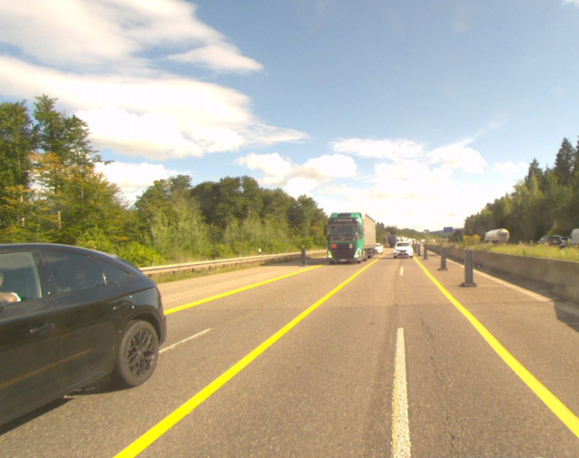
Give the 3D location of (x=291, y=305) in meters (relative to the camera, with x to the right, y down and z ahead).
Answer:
(0.21, 2.12, 12.08)

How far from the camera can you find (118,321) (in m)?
5.15

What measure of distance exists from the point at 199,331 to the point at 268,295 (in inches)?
216

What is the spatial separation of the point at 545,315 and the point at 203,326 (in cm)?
728

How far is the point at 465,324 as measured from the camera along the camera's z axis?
763cm

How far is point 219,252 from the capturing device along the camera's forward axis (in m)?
49.7

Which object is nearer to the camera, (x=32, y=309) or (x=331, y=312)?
(x=32, y=309)

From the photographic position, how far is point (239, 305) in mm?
12728

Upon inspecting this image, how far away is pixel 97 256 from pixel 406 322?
94.7 ft

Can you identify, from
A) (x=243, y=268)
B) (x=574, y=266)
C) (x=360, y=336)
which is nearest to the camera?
(x=360, y=336)

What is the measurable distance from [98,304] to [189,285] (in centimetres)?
1511

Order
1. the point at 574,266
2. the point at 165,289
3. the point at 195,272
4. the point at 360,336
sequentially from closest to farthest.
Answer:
1. the point at 360,336
2. the point at 574,266
3. the point at 165,289
4. the point at 195,272

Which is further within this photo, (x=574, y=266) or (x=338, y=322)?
(x=574, y=266)

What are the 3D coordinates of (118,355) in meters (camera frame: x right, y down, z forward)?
(-1.69, 1.34, 5.07)

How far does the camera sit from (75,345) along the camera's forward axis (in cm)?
438

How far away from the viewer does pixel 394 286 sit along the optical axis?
49.6 feet

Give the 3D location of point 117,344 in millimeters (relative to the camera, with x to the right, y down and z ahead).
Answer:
(-1682, 1211, 5027)

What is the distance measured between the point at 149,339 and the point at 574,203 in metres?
64.9

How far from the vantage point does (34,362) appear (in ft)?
13.1

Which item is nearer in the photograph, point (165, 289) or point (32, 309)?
point (32, 309)

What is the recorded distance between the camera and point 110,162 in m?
90.9

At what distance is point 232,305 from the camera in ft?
41.8

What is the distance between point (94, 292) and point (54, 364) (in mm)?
916
